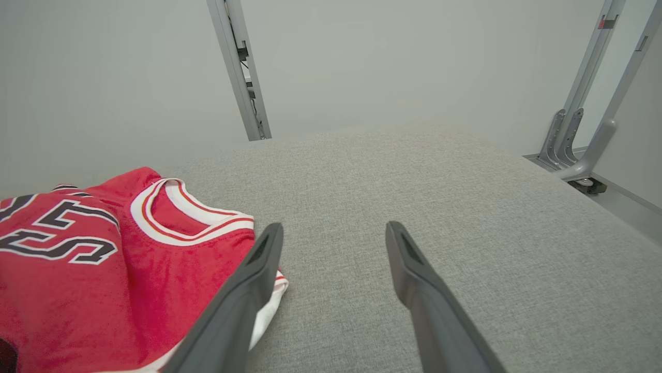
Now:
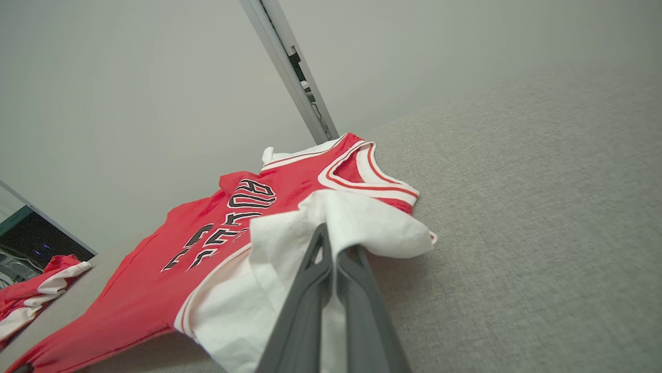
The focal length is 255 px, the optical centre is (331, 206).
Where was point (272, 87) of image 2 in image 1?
[214, 72]
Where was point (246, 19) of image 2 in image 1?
[203, 1]
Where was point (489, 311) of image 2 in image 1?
[358, 253]
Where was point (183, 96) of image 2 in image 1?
[112, 51]
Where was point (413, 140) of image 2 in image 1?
[333, 148]
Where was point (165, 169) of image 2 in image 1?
[66, 122]
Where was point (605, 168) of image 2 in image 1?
[441, 186]
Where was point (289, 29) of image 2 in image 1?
[243, 25]
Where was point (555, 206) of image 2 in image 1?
[408, 202]
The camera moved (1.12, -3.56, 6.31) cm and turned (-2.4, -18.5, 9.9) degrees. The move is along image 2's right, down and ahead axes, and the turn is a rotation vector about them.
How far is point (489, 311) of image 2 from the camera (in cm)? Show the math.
In image 1: (358, 253)
Lens distortion: small
Corrected for the turn = (358, 253) rotated by (2.4, 18.5, -9.9) degrees = (454, 233)
Disparity in y = 233 − 311 = -78 px
Pixels from centre = 233 − 206 = 27 px
Depth = (focal length × move down − pixels from centre × move ahead) / disparity = (255 × (-3.56) − 27 × 6.31) / (-78) = (-907.8 − 170.37) / (-78) = -1078.17 / (-78) = 13.8 cm
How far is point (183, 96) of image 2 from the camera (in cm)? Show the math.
In image 1: (112, 51)
Lens distortion: too large to triangulate
Depth by eye ≈ 63.2 cm
